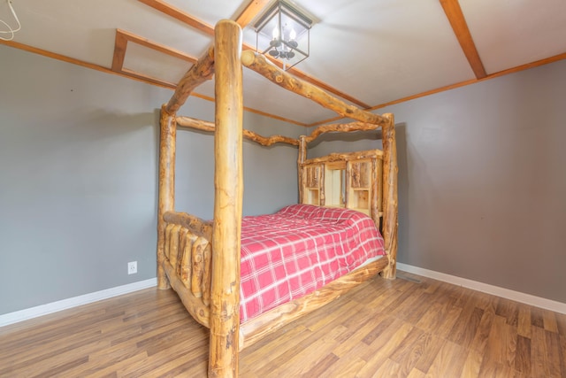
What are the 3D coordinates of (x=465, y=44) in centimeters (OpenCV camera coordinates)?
(150, -118, 185)

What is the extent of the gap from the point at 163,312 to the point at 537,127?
3.84 metres

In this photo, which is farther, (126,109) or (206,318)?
(126,109)

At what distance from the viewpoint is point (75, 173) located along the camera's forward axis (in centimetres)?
209

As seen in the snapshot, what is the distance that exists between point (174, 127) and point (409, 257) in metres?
3.30

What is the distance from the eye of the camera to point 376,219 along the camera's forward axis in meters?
2.85

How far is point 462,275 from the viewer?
2.54 meters

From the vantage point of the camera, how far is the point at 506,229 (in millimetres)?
2285

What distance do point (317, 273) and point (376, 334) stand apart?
0.61 m

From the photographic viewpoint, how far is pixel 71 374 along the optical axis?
1.32 m

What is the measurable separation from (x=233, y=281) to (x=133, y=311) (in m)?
1.40

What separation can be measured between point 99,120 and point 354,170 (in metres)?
2.94

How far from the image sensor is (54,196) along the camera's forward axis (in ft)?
6.54

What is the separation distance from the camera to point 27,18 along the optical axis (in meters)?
1.57

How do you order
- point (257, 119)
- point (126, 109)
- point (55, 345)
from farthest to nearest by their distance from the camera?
point (257, 119)
point (126, 109)
point (55, 345)

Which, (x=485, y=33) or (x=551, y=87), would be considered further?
(x=551, y=87)

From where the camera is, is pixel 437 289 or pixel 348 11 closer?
pixel 348 11

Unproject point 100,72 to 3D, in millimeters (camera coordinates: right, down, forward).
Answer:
(-1805, -1154, 2223)

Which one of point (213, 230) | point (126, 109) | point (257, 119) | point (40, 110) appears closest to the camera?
point (213, 230)

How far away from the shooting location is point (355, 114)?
2.39 metres

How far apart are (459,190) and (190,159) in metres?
3.18

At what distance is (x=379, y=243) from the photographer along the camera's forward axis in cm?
271

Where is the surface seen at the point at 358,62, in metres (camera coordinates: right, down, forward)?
(0.71, -1.19, 2.12)
